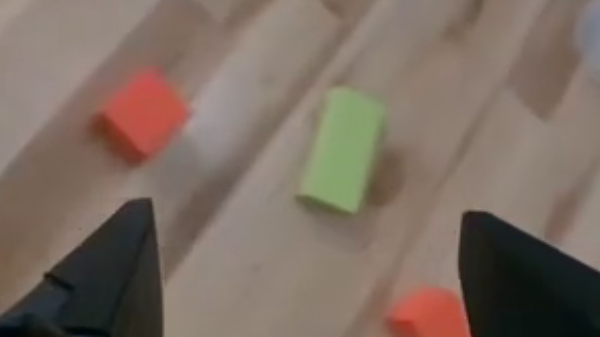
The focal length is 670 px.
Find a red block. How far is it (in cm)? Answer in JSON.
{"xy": [146, 111], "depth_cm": 29.1}
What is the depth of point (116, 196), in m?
0.31
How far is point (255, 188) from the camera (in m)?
0.33
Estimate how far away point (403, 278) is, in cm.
35.5
